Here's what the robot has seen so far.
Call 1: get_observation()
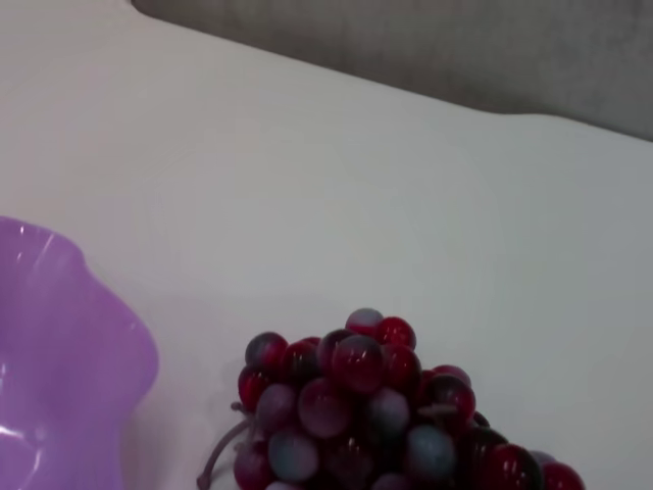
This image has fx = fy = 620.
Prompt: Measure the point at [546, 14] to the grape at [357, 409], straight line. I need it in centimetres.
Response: 35.9 cm

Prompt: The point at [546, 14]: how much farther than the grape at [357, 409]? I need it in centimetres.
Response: 24.2 cm

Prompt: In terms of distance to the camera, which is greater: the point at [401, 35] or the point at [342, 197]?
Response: the point at [401, 35]

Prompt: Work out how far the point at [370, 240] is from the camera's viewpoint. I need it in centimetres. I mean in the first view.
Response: 37.1 cm

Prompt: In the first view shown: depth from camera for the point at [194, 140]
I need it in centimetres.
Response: 43.5 cm

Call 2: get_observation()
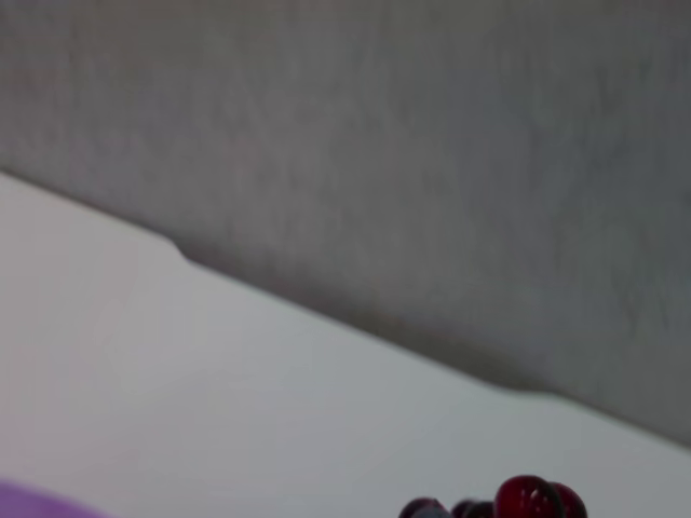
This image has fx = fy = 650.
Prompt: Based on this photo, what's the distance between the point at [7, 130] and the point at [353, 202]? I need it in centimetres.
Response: 44.1 cm

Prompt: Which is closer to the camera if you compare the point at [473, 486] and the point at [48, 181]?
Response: the point at [473, 486]

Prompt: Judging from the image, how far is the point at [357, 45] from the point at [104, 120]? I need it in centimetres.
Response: 30.0 cm

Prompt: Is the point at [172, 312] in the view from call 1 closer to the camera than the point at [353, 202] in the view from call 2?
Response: yep

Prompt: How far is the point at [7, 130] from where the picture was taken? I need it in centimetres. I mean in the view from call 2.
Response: 74.8 cm

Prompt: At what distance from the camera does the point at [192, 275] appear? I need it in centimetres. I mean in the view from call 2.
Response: 62.5 cm

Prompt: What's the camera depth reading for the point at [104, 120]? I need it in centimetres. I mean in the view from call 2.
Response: 67.2 cm

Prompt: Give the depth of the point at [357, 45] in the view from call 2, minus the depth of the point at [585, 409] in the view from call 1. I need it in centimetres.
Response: 22.8 cm

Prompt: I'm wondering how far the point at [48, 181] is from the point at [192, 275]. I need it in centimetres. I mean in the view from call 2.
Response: 25.0 cm

